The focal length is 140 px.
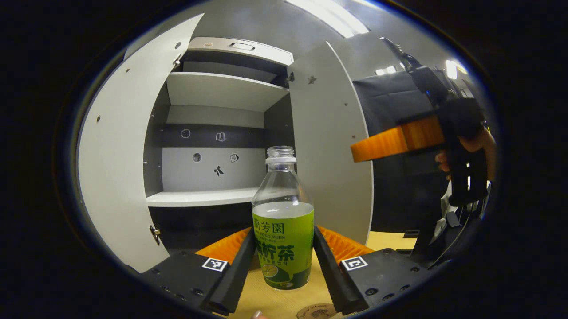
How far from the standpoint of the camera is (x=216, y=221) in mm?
528

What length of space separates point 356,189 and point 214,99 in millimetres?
649

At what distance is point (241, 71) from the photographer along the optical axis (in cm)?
53.7

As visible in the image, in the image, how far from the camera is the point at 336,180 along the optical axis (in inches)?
13.82

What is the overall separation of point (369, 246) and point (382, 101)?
0.891 m

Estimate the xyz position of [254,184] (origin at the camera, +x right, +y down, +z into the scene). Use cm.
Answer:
(-13.7, 12.5, 65.6)

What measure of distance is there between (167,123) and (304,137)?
1.931 feet

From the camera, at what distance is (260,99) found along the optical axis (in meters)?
0.586

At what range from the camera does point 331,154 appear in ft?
1.192

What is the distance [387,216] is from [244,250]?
1092 mm

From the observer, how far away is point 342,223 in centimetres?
32.4

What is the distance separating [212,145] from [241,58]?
1.503 ft

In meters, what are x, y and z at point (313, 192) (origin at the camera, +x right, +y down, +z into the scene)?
(0.094, 0.108, 0.417)

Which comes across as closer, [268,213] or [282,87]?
[268,213]

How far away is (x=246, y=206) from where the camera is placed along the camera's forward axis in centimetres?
60.6

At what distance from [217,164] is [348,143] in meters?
0.513

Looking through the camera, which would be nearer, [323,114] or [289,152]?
[289,152]

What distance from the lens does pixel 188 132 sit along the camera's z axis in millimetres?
506

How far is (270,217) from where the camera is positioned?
0.353 ft

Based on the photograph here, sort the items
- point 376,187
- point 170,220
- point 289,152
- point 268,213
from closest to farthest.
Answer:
point 268,213
point 289,152
point 170,220
point 376,187

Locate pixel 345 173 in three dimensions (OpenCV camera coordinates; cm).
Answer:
(15.5, 3.5, 32.7)

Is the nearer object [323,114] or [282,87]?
[323,114]

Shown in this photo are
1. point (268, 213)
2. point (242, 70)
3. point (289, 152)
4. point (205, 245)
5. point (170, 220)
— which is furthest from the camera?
point (242, 70)
